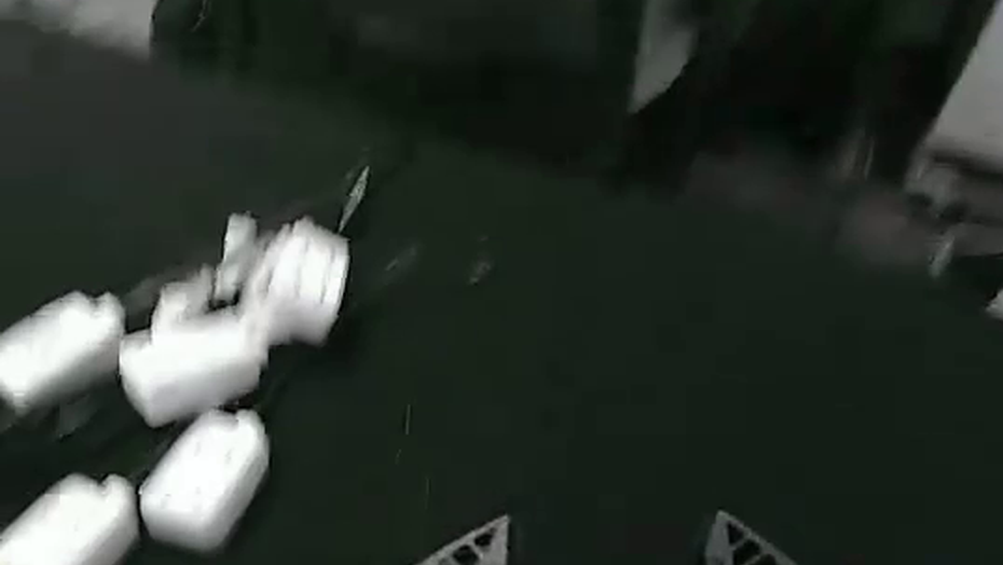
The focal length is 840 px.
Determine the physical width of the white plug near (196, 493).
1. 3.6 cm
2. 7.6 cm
1
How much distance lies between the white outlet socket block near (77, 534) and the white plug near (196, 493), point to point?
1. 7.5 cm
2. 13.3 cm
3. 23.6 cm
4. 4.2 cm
4
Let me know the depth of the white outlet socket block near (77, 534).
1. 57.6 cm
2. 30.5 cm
2
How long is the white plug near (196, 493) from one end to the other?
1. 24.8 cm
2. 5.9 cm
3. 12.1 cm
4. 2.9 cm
2
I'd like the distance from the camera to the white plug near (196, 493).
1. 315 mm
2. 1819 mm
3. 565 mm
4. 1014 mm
1
